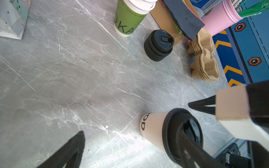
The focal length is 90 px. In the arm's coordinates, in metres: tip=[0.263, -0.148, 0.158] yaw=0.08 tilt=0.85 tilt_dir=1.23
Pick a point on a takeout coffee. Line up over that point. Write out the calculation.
Takeout coffee: pixel (152, 127)
Where the gripper would land: (103, 122)
Gap right in the picture ~ 0.090 m
Gap up in the picture ~ -0.008 m
Picture right, in the arm's axes = (cos(yaw), sin(yaw)) = (cos(0.08), sin(0.08)) = (0.997, 0.080)
Picture up, in the arm's axes = (-sin(yaw), cos(yaw)) = (-0.080, 0.997)
Move = gap right * picture right + gap up * picture up = 0.090 * (0.997, 0.080) + (-0.008) * (-0.080, 0.997) = (0.090, -0.001) m
Goal = tip + move = (0.263, -0.148) + (0.090, -0.001) = (0.353, -0.149) m
Distance to move = sqrt(0.090**2 + (-0.001)**2) = 0.090 m
Lined up before the move (within 0.02 m)? 0.090 >= 0.02, so no
